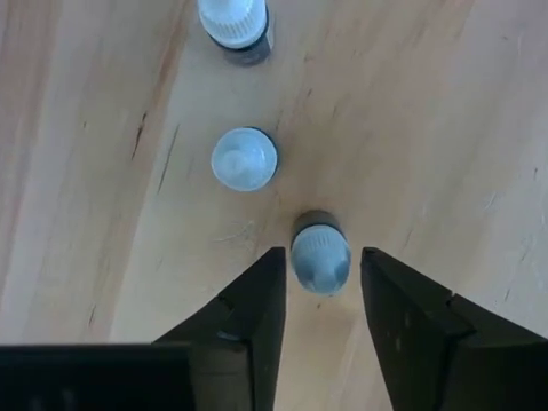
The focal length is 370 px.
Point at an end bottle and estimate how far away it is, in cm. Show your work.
Location: (320, 254)
Edges: (291, 253), (349, 253)
Apparent span = 349 - 291 = 58 px
True span ≈ 1.7 cm
Depth = focal length · true span / apparent span = 370 · 1.7 / 58 = 10.8 cm
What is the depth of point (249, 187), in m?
0.102
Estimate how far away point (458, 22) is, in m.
0.125
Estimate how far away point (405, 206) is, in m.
0.136
